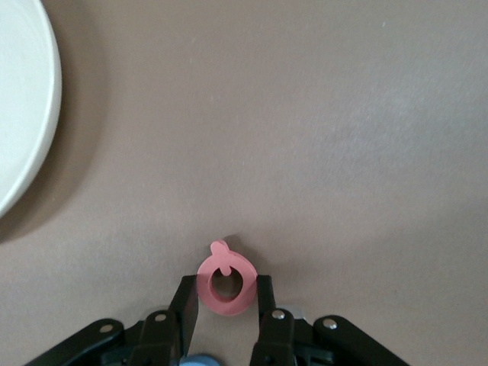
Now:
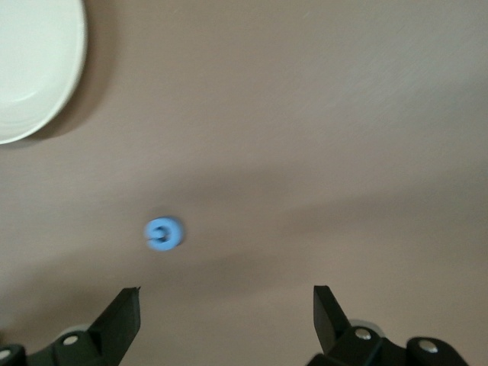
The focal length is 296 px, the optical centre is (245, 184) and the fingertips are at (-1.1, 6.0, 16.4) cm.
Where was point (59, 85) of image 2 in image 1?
[18, 161]
